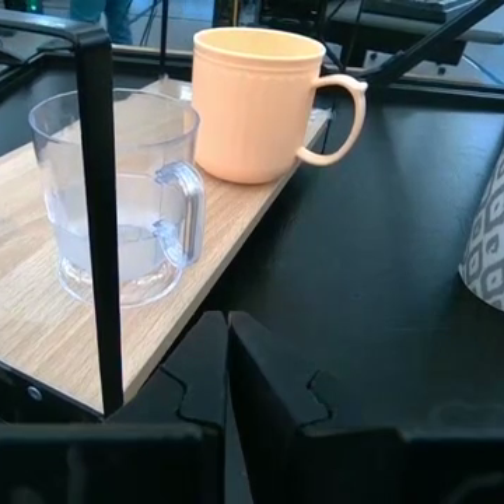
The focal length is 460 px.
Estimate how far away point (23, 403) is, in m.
0.191
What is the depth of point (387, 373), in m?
0.250
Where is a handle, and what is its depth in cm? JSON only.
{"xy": [339, 79], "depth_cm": 27.8}
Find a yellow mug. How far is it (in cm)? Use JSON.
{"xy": [258, 81], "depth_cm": 27.0}
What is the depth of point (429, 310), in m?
0.296
